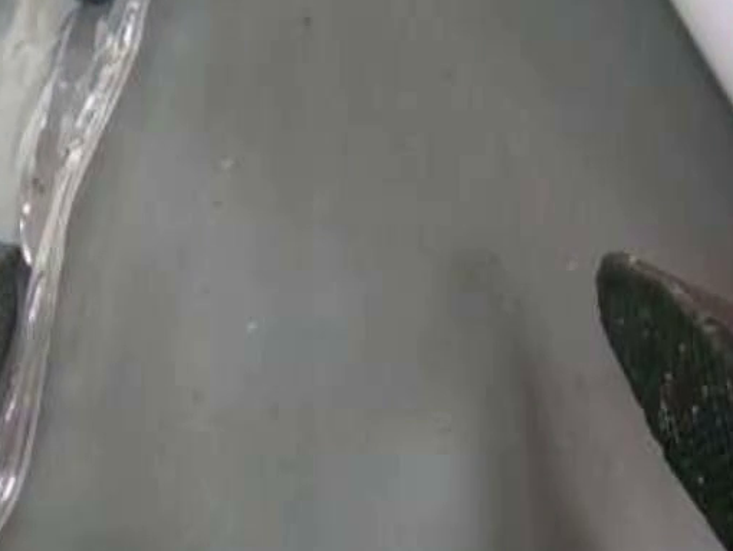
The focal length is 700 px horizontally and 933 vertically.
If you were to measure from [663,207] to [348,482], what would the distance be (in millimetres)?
91

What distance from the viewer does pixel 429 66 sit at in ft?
0.625

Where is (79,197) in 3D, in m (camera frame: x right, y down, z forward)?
(-0.070, -0.014, 0.161)

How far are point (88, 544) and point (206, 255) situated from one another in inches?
2.13

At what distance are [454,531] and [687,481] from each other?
0.136 feet

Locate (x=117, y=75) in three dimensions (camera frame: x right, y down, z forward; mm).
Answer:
(-68, -41, 181)

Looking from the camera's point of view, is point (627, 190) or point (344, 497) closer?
point (344, 497)

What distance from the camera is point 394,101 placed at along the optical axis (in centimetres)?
18.4

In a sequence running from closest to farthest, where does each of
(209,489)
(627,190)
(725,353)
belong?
(725,353) → (209,489) → (627,190)

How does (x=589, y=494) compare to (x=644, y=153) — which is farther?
(x=644, y=153)

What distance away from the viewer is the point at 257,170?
0.557 ft

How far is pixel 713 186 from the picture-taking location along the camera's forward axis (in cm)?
17.8

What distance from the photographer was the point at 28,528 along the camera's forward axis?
4.95 inches

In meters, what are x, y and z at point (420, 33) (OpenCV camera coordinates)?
(0.014, -0.050, 0.196)

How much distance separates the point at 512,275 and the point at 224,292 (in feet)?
0.210

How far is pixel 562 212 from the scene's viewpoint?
0.563 ft

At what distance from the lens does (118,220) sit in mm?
159

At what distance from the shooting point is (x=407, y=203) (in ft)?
0.554

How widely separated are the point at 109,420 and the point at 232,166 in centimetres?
5.7

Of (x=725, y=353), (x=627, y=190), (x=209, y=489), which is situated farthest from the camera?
(x=627, y=190)

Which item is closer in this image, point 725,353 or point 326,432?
point 725,353

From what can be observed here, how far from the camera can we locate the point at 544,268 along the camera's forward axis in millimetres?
164
